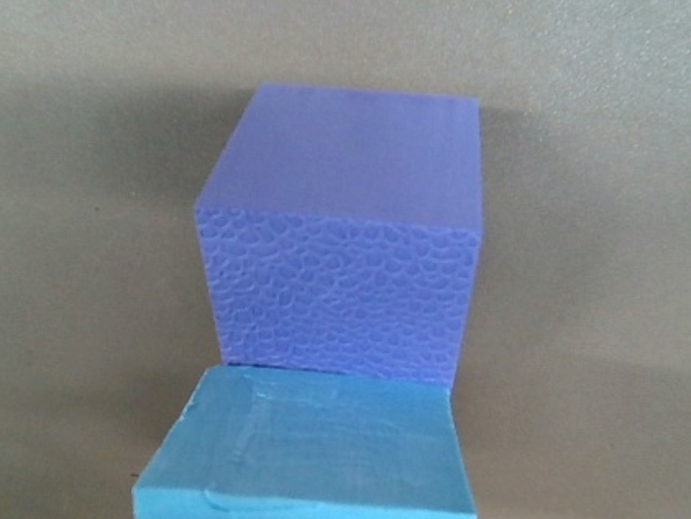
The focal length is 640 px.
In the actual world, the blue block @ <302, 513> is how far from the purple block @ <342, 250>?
The distance from the blue block @ <302, 513> to the purple block @ <342, 250> is 0.051 m.
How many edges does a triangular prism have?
A triangular prism has nine edges.
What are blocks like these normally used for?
Blocks like these are normally used for stacking, building or play.
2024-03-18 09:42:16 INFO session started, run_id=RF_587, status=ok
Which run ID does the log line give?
The run ID is RF_587.
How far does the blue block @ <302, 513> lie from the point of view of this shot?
The distance from the camera to the blue block @ <302, 513> comes out to 0.106 m.
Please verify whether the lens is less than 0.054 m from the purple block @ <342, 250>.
no
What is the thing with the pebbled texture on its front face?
It is a purple-blue block.
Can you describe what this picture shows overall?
Two blocks sit next to each other on a plain grey-brown surface. One is purple-blue with a bumpy, pebbled face, and the other is light blue and partly cut off by the bottom of the picture.
